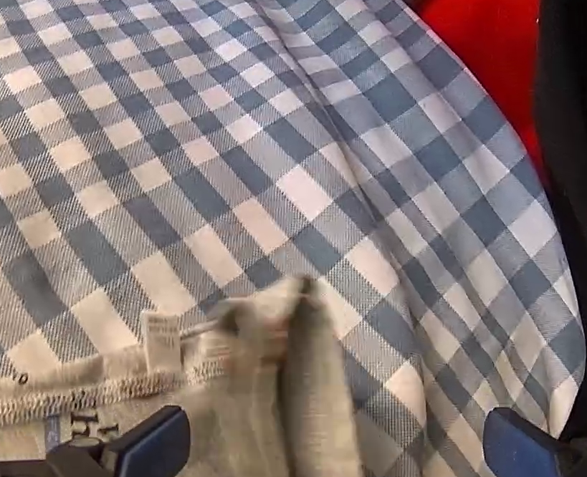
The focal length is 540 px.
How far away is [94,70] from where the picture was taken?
0.24m

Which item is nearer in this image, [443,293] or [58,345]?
[58,345]

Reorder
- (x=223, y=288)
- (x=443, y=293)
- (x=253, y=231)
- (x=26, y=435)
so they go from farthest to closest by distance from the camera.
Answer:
(x=443, y=293)
(x=253, y=231)
(x=223, y=288)
(x=26, y=435)

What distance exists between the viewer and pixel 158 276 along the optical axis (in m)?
0.20

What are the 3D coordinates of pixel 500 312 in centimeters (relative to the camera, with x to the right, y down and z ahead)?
(12.7, 4.5, 30.8)

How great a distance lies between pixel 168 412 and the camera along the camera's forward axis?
126 millimetres

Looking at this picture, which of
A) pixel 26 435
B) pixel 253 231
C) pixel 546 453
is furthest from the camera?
pixel 253 231

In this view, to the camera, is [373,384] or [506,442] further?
[373,384]

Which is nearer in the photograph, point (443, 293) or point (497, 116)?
point (443, 293)

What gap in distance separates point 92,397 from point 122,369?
0.01m

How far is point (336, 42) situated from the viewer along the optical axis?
1.156ft

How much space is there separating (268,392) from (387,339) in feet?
0.26

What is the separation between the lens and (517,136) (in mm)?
360

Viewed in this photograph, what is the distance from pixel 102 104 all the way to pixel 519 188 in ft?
0.90

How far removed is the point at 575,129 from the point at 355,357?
20.9 cm

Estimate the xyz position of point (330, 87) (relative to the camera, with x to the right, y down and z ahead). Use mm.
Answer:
(22, -96, 330)

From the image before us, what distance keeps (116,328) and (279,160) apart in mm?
122

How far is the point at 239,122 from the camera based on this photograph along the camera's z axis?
0.888ft

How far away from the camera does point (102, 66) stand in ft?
0.80

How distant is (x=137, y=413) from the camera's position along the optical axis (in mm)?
159

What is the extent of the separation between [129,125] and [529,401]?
266mm

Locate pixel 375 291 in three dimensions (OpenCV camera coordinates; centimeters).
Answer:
(3.8, 2.5, 24.4)

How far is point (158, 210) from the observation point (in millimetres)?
221
